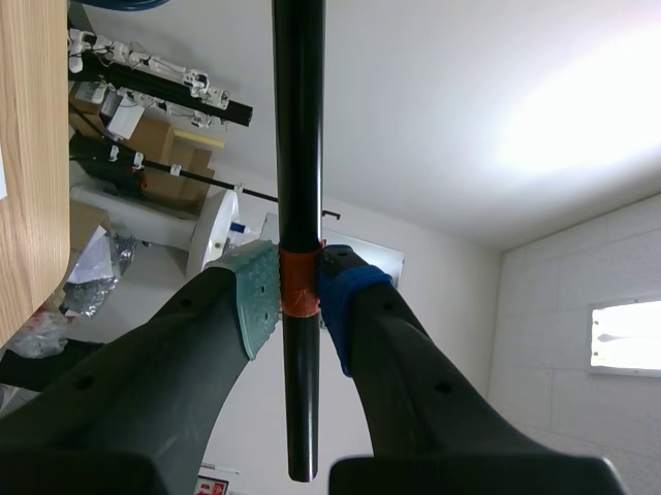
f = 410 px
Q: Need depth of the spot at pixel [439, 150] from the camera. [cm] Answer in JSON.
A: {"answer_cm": 187.1}
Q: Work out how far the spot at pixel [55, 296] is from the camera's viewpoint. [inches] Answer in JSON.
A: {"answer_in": 64.8}
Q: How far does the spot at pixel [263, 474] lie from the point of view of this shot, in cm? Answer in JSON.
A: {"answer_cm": 224.1}
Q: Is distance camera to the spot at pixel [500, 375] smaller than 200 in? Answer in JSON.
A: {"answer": true}
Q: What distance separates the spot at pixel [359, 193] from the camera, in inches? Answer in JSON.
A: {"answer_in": 98.3}
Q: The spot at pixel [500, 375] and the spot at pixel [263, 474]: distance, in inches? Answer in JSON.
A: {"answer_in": 60.5}
